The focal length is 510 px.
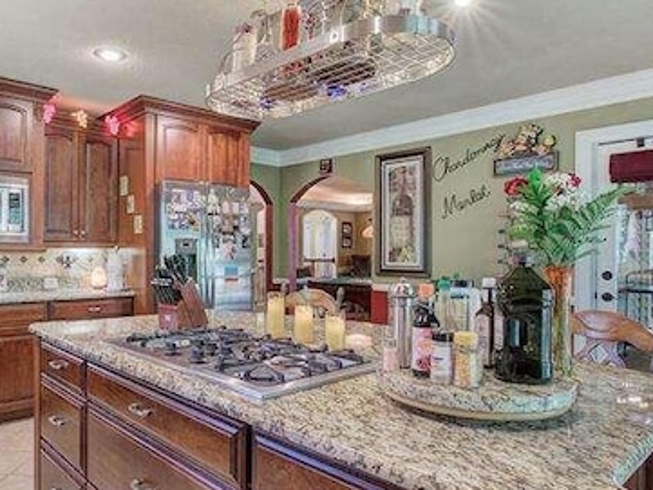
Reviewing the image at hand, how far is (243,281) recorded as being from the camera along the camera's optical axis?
4570mm

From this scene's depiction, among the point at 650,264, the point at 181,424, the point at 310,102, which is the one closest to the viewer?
the point at 181,424

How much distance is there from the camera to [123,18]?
103 inches

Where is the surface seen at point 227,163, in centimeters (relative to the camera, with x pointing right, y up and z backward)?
(-94, 75, -467)

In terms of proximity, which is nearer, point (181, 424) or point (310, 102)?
point (181, 424)

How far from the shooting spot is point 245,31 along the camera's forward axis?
1.94 m

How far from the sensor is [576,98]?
4.14 metres

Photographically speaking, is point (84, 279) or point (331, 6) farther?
point (84, 279)

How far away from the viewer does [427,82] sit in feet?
12.7

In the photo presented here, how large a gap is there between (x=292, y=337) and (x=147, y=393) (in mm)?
696

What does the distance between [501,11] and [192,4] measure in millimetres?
1563

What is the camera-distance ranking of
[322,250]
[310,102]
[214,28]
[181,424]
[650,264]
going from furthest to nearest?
[322,250] → [650,264] → [214,28] → [310,102] → [181,424]

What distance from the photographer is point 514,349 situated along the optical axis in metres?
1.27

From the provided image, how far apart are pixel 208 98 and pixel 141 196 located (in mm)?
2344

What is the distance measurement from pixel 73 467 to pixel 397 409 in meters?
1.43

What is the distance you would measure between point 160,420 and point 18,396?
2.70 metres

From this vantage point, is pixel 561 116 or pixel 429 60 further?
pixel 561 116

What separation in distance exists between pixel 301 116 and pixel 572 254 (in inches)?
141

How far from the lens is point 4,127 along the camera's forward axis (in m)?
3.48

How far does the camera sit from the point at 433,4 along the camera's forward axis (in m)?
2.69

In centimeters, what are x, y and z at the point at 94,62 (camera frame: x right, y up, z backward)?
(-152, 119, -319)

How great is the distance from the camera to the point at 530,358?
49.2 inches

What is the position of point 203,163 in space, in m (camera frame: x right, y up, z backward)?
(-1.10, 0.72, -4.45)
